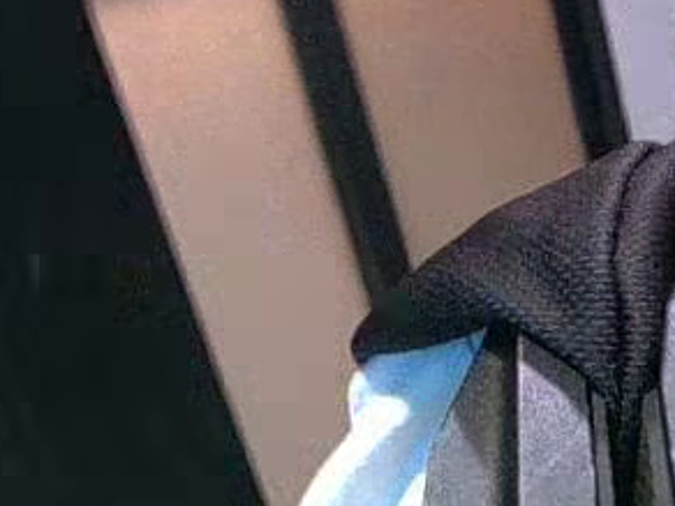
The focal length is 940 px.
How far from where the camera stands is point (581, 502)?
0.072m

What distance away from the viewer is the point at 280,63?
0.805m

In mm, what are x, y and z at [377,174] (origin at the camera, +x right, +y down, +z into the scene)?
(38, -74, 871)

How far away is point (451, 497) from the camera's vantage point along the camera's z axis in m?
0.075

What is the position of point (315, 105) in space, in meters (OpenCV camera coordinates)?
(-0.019, -0.132, 0.826)

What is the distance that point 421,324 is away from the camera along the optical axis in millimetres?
96

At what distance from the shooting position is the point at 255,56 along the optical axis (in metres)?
0.792

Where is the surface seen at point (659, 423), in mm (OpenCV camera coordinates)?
(26, 14, 74)

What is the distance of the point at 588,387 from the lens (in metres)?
0.079

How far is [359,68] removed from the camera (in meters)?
0.853

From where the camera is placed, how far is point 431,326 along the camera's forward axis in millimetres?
95

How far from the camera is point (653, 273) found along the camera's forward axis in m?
0.083
